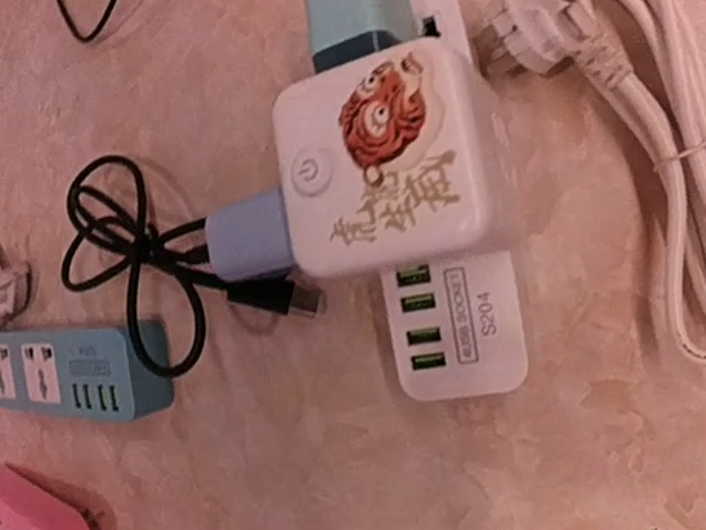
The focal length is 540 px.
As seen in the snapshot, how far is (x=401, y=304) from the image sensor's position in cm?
19.6

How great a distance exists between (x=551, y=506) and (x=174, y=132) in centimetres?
25.7

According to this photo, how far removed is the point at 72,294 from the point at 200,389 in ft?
0.358

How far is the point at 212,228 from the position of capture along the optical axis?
18.4 cm

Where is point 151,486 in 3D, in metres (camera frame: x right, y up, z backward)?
(-0.121, -0.127, -0.287)

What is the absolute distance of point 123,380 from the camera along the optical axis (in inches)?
9.80

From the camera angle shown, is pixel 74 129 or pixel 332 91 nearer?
pixel 332 91

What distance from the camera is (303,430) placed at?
248mm

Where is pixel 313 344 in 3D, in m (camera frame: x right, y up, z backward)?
(-0.018, -0.036, -0.244)

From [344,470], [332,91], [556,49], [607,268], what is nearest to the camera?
[332,91]

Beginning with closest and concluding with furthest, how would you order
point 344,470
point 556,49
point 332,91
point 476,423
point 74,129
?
point 332,91, point 556,49, point 476,423, point 344,470, point 74,129

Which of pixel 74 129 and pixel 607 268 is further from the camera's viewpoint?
pixel 74 129

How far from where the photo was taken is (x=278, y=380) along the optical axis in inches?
9.89

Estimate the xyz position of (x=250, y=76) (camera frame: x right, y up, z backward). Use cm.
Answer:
(-5.1, 9.2, -25.3)

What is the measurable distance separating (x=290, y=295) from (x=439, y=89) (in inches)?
5.21

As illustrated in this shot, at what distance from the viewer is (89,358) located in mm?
258

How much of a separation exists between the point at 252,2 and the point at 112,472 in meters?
0.281

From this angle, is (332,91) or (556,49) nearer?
(332,91)

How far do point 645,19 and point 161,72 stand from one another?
0.237 m

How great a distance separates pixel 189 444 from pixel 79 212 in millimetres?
138

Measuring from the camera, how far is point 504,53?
0.650 feet

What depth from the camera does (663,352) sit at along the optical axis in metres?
0.189

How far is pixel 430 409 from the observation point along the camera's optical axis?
22.5 centimetres
